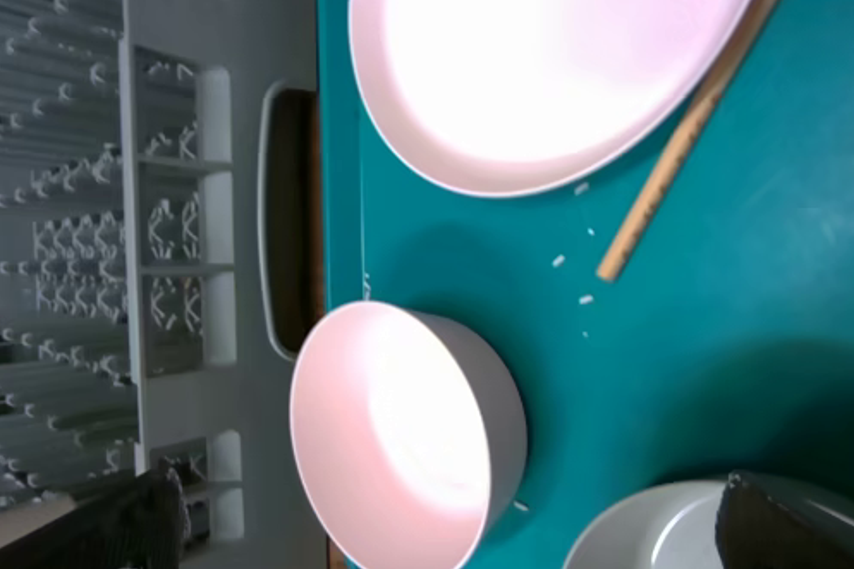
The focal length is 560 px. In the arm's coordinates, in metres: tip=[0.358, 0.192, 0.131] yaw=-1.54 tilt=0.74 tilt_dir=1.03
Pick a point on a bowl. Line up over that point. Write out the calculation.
Bowl: pixel (406, 403)
Where the gripper would land: (677, 375)
Gap right in the image ≈ -0.131 m
Gap up in the image ≈ -0.031 m
Image right, in the arm's axes = (cos(yaw), sin(yaw)) = (cos(-1.54), sin(-1.54)) = (0.031, -1.000)
Image up, in the arm's axes = (-sin(yaw), cos(yaw)) = (1.000, 0.031)
Move = gap right × image right + gap up × image up = -0.131 × (0.031, -1.000) + (-0.031) × (1.000, 0.031) = (-0.035, 0.130) m
Goal = tip + move = (0.358, 0.192) + (-0.035, 0.130) = (0.323, 0.322) m
Distance to move = √((-0.035)² + 0.130²) = 0.135 m
Already lined up (within 0.02 m)? 0.135 ≥ 0.02, so no
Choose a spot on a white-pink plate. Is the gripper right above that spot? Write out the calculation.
White-pink plate: pixel (519, 79)
Where the gripper would land: (677, 375)
Gap right in the image ≈ -0.066 m
Gap up in the image ≈ 0.117 m
Image right, in the arm's axes = (cos(yaw), sin(yaw)) = (cos(-1.54), sin(-1.54)) = (0.031, -1.000)
Image up, in the arm's axes = (-sin(yaw), cos(yaw)) = (1.000, 0.031)
Move = gap right × image right + gap up × image up = -0.066 × (0.031, -1.000) + 0.117 × (1.000, 0.031) = (0.115, 0.070) m
Goal = tip + move = (0.358, 0.192) + (0.115, 0.070) = (0.473, 0.262) m
Distance to move = √(0.115² + 0.070²) = 0.135 m
Lined up (within 0.02 m)? 0.135 ≥ 0.02, so no
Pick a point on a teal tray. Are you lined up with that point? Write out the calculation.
Teal tray: pixel (784, 349)
Where the gripper would land: (677, 375)
Gap right in the image ≈ 0.033 m
Gap up in the image ≈ 0.012 m
Image right, in the arm's axes = (cos(yaw), sin(yaw)) = (cos(-1.54), sin(-1.54)) = (0.031, -1.000)
Image up, in the arm's axes = (-sin(yaw), cos(yaw)) = (1.000, 0.031)
Move = gap right × image right + gap up × image up = 0.033 × (0.031, -1.000) + 0.012 × (1.000, 0.031) = (0.013, -0.033) m
Goal = tip + move = (0.358, 0.192) + (0.013, -0.033) = (0.371, 0.159) m
Distance to move = √(0.013² + (-0.033)²) = 0.035 m
Lined up (within 0.02 m)? 0.035 ≥ 0.02, so no
